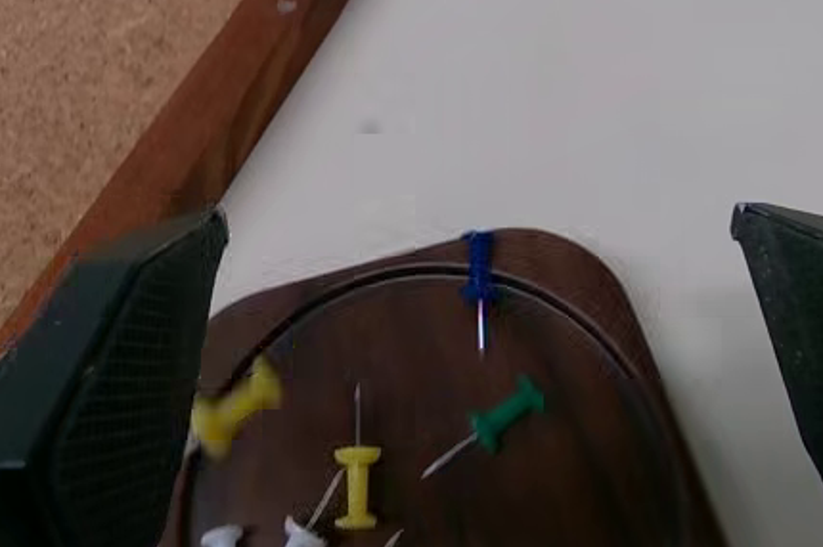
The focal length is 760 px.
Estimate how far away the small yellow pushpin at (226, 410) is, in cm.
13.7
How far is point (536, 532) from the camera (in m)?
0.120
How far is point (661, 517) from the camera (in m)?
0.118
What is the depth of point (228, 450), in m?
0.136
